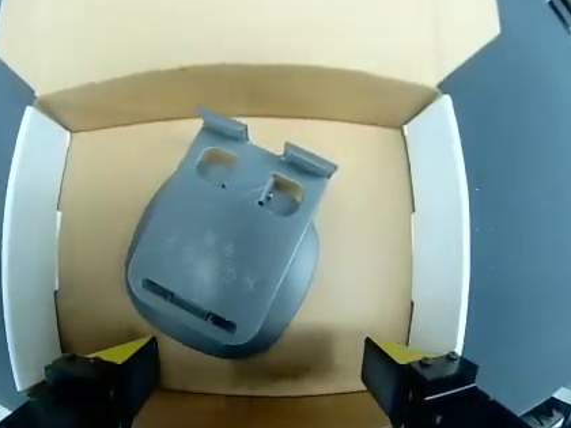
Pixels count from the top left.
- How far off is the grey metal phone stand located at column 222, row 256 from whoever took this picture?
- 11.3cm
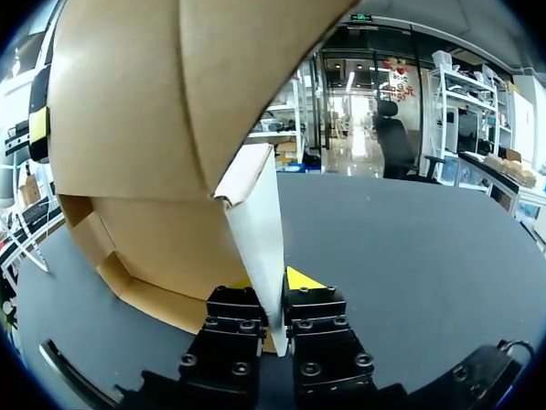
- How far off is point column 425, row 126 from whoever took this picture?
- 202.8cm
